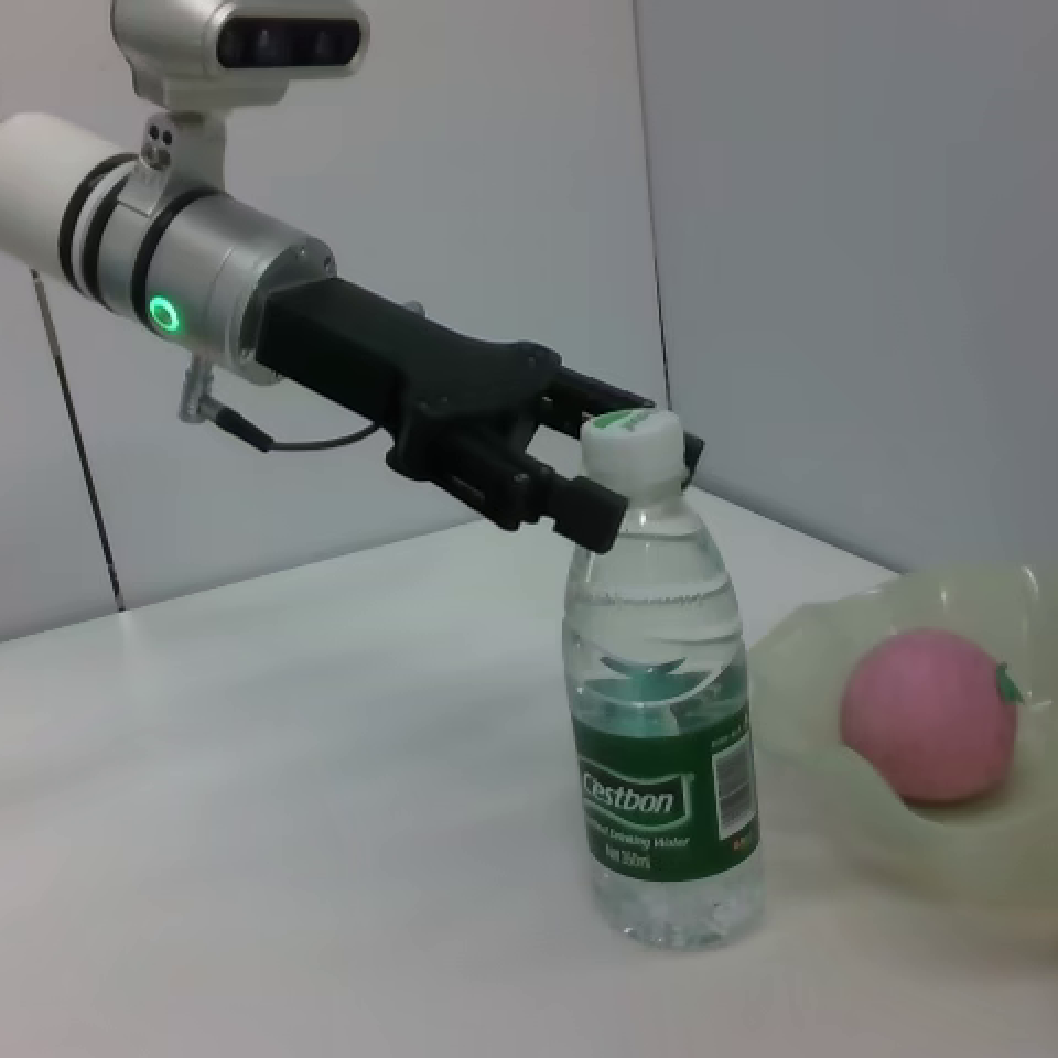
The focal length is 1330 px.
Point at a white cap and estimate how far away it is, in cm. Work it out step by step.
Pixel: (629, 439)
Opposite edges: (582, 461), (683, 451)
Size in the image = √((683 - 582)² + (461 - 451)²) = 101 px
True size ≈ 3.1 cm
Depth = focal length × true size / size in the image = 1330 × 3.1 / 101 = 40.8 cm
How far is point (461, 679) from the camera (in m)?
0.690
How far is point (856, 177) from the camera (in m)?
0.691
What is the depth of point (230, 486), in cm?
87.2
